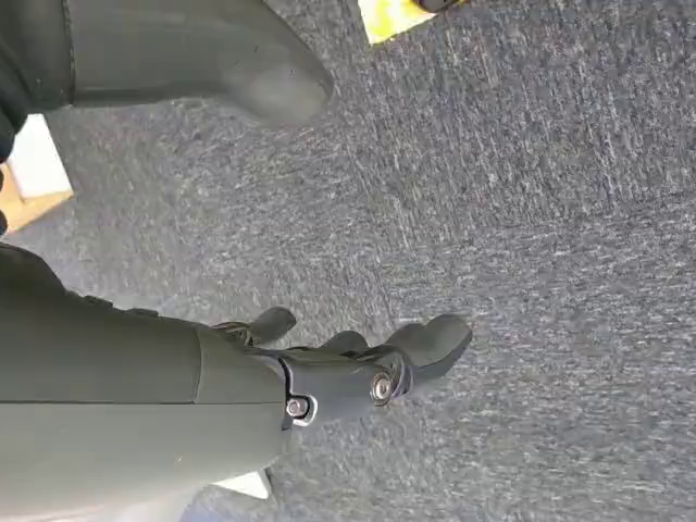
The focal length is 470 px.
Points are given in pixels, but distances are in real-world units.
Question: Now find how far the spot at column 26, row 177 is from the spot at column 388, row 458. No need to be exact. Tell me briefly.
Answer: About 1019 millimeters apart.

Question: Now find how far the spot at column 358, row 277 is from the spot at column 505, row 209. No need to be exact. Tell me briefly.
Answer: About 246 millimeters apart.

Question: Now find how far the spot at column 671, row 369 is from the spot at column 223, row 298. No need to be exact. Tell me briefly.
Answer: About 716 millimeters apart.

